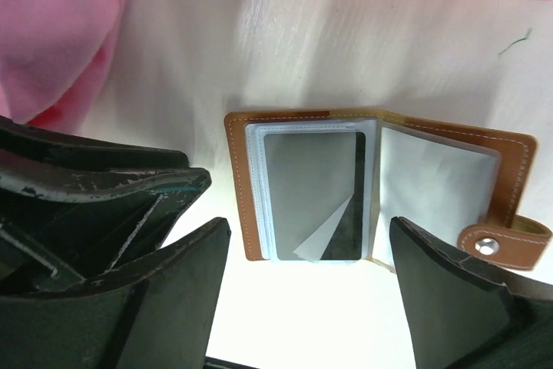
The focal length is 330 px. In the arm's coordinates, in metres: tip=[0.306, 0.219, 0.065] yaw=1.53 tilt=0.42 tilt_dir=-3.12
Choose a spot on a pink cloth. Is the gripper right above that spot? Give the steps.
Pink cloth: at (51, 36)
Spot straight below the gripper: (311, 182)
Error right in the image ≈ -0.095 m
Error up in the image ≈ 0.077 m
Image right, in the arm's axes = (cos(yaw), sin(yaw)) = (cos(1.53), sin(1.53)) = (0.041, 0.999)
Image up, in the arm's axes = (-sin(yaw), cos(yaw)) = (-0.999, 0.041)
Move = error right · image right + error up · image up = -0.095 · (0.041, 0.999) + 0.077 · (-0.999, 0.041) = (-0.081, -0.092) m
New position = tip + move = (0.306, 0.219) + (-0.081, -0.092) = (0.225, 0.127) m
Distance to move = √((-0.081)² + (-0.092)²) = 0.123 m
Lined up (within 0.02 m)? 0.123 ≥ 0.02, so no
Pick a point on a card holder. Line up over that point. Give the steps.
Card holder: at (339, 169)
Spot straight below the gripper: (311, 182)
Error right in the image ≈ 0.015 m
Error up in the image ≈ 0.009 m
Image right, in the arm's axes = (cos(yaw), sin(yaw)) = (cos(1.53), sin(1.53)) = (0.041, 0.999)
Image up, in the arm's axes = (-sin(yaw), cos(yaw)) = (-0.999, 0.041)
Move = error right · image right + error up · image up = 0.015 · (0.041, 0.999) + 0.009 · (-0.999, 0.041) = (-0.008, 0.015) m
New position = tip + move = (0.306, 0.219) + (-0.008, 0.015) = (0.298, 0.234) m
Distance to move = √((-0.008)² + 0.015²) = 0.017 m
Already lined up (within 0.02 m)? 0.017 < 0.02, so yes
